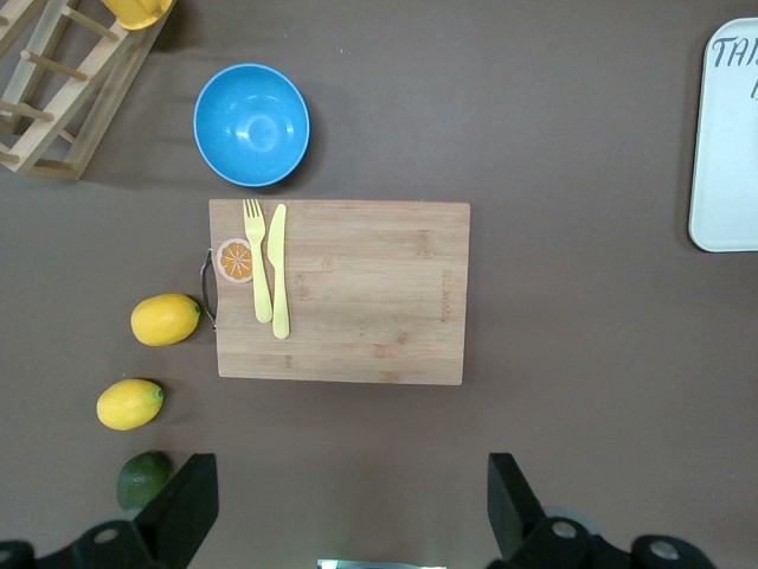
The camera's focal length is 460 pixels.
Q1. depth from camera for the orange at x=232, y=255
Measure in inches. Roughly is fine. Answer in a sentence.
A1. The depth is 23 inches.

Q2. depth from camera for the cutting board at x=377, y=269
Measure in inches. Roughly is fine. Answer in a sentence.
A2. The depth is 23 inches.

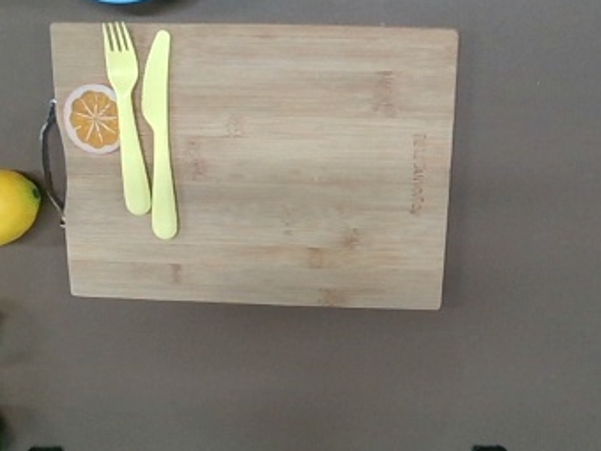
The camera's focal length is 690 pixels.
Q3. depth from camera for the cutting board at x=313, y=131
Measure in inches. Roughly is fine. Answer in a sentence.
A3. The depth is 22 inches.

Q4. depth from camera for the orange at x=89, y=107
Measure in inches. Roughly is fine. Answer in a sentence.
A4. The depth is 22 inches.

